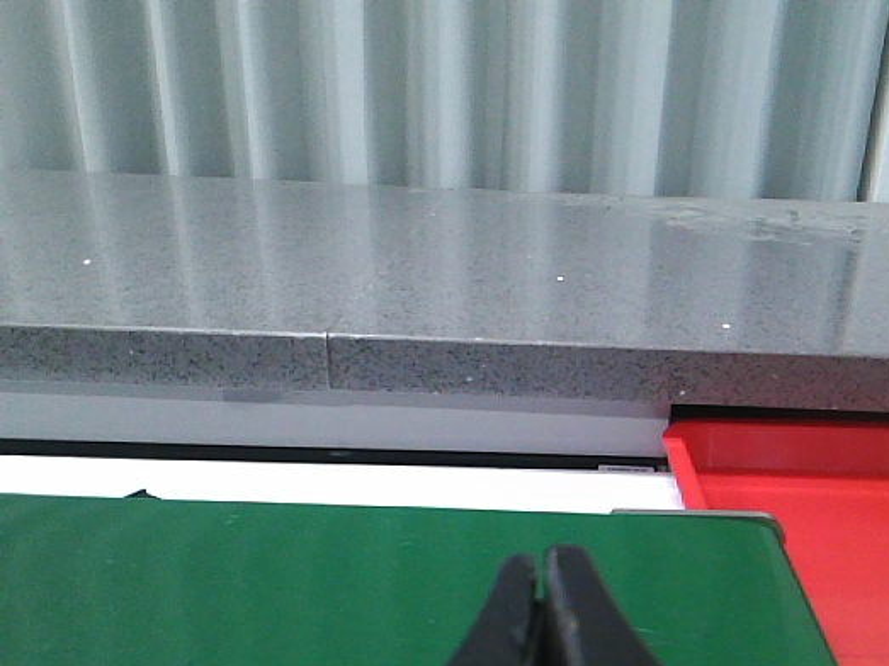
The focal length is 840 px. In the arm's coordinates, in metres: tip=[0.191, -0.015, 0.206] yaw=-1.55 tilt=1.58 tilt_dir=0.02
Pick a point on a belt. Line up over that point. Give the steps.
Belt: pixel (340, 629)
Spot straight below the gripper: below the picture
Gap right in the picture ≈ -0.074 m
Gap up in the picture ≈ 0.159 m
Picture right, in the arm's axes = (cos(yaw), sin(yaw)) = (cos(-1.55), sin(-1.55)) = (0.021, -1.000)
Picture up, in the arm's axes = (-sin(yaw), cos(yaw)) = (1.000, 0.021)
Move = gap right × picture right + gap up × picture up = -0.074 × (0.021, -1.000) + 0.159 × (1.000, 0.021) = (0.157, 0.077) m
Goal = tip + move = (0.191, -0.015) + (0.157, 0.077) = (0.348, 0.062) m
Distance to move = √(0.157² + 0.077²) = 0.175 m
Lined up before moving (within 0.02 m)? 0.175 ≥ 0.02, so no
